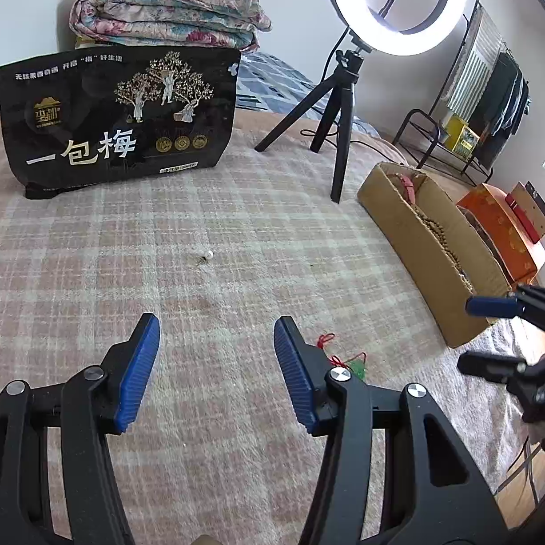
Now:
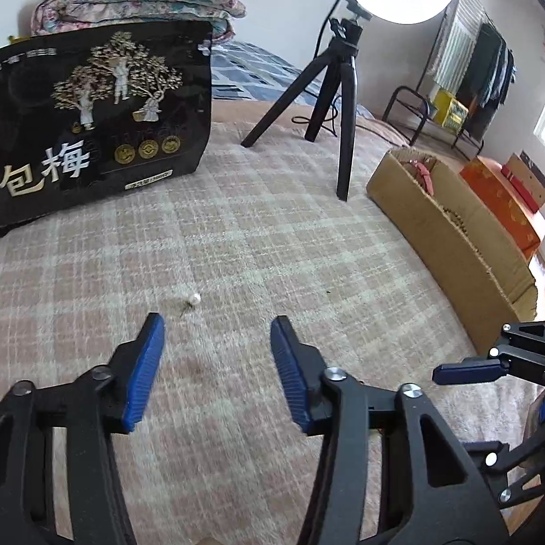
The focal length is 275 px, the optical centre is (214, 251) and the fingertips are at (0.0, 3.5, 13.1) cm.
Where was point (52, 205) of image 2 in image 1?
[99, 177]
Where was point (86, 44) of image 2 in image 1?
[146, 57]
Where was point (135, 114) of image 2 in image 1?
[175, 115]
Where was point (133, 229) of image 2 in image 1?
[164, 202]
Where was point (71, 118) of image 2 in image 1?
[126, 111]
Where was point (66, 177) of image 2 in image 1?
[116, 156]
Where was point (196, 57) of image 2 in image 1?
[226, 76]
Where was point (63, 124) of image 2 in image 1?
[119, 114]
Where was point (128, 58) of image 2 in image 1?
[175, 72]
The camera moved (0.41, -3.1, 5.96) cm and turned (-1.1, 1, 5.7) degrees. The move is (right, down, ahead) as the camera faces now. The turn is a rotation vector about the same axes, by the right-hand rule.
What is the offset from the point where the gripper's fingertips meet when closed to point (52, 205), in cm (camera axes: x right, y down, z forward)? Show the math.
In image 1: (99, 177)
Lens distortion: too large to triangulate
Depth by eye ≈ 19.4 cm
Right of the camera ≈ -13.2 cm
Down from the camera ≈ -3.8 cm
From the fingertips = (right, down, depth) − fingertips = (-13.2, -3.8, 19.4) − (0.0, 3.5, 13.1) = (-13.2, -7.3, 6.3) cm
Would the fingertips close on that exact spot? no
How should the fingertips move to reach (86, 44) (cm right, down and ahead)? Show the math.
In image 1: (146, 57)
Lens distortion: too large to triangulate
Depth by eye ≈ 12.6 cm
Right of the camera ≈ -8.3 cm
Down from the camera ≈ -13.5 cm
From the fingertips = (right, down, depth) − fingertips = (-8.3, -13.5, 12.6) − (0.0, 3.5, 13.1) = (-8.3, -17.0, -0.5) cm
Would the fingertips close on that exact spot? no
